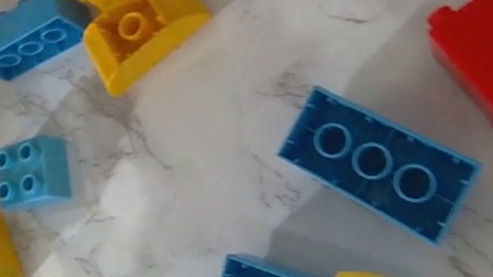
**Question:** Is the blue brick at (x=406, y=177) more than 14 millimeters wide? (Y/N)
**Answer:** Y.

**Question:** Picture the camera frozen in place: which way must the blue brick at (x=406, y=177) move to reach the horizontal centre of the image?
**Answer:** left

